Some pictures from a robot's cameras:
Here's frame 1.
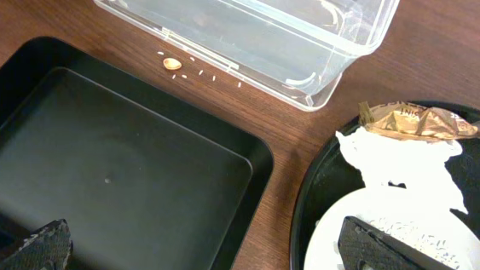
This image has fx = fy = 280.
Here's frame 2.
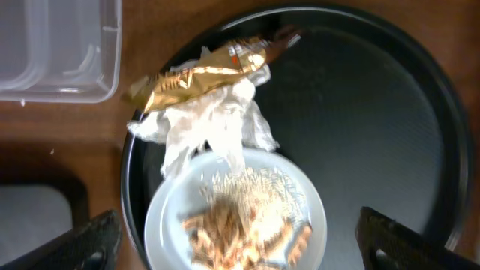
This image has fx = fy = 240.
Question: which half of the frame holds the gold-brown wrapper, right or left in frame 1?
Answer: right

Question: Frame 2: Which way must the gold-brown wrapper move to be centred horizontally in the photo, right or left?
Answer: right

